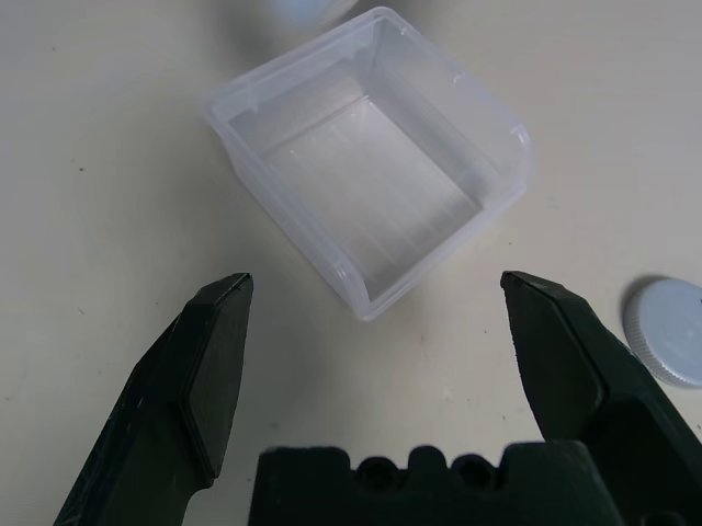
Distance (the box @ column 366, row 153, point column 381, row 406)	11.8 cm
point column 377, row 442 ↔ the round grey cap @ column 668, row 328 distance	14.0 cm
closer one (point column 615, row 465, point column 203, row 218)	point column 615, row 465
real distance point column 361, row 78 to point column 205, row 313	17.3 cm
